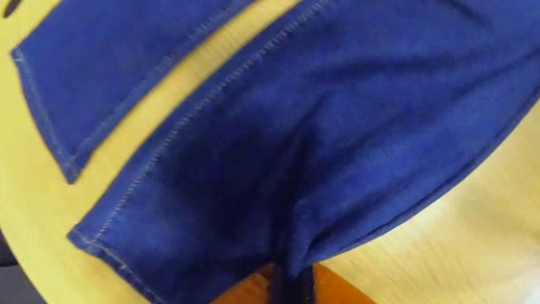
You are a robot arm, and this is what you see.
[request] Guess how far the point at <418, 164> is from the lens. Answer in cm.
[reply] 15.5 cm
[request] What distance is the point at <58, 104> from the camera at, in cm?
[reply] 20.3 cm
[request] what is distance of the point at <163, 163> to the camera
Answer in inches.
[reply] 7.2 in
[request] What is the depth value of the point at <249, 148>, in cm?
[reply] 17.4 cm
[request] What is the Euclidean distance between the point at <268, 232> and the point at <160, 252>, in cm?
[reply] 7.2 cm
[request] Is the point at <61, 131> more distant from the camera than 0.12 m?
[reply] yes
